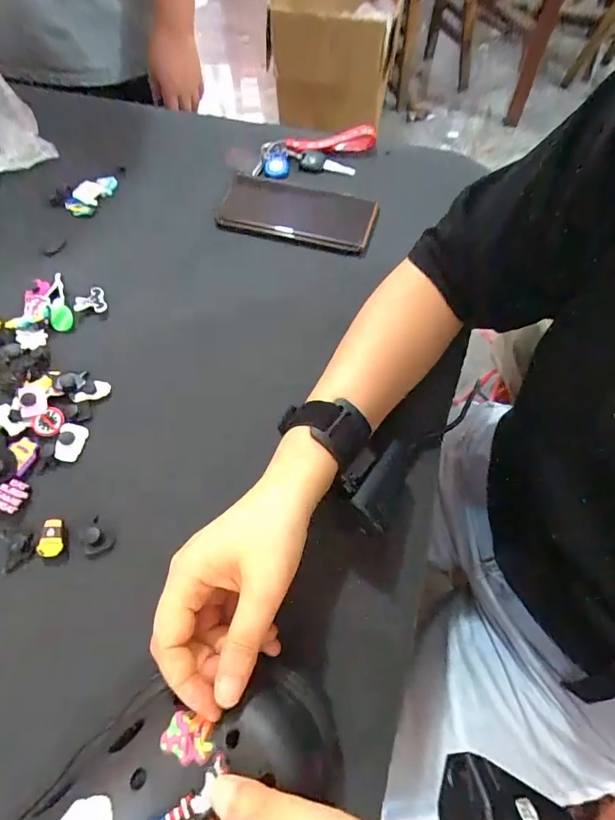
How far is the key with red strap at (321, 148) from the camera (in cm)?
49.4
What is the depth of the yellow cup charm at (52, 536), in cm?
32.3
